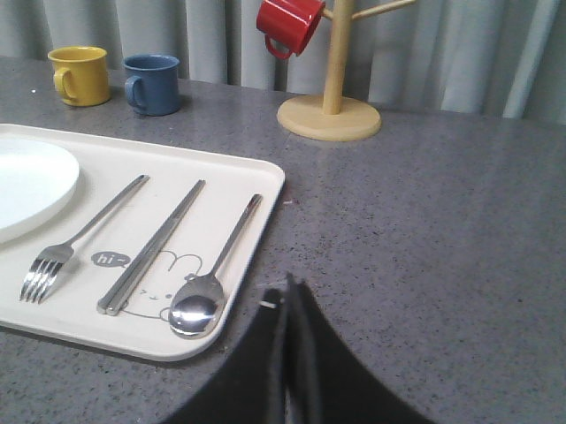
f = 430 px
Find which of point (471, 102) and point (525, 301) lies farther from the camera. point (471, 102)
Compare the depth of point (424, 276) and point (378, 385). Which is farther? point (424, 276)
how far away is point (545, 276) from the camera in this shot 36.6 cm
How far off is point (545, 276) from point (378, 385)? 36.1 cm
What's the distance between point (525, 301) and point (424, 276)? 7.6 cm
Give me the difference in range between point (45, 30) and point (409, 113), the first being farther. 12.2 cm
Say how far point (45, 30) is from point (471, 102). 73.9 cm
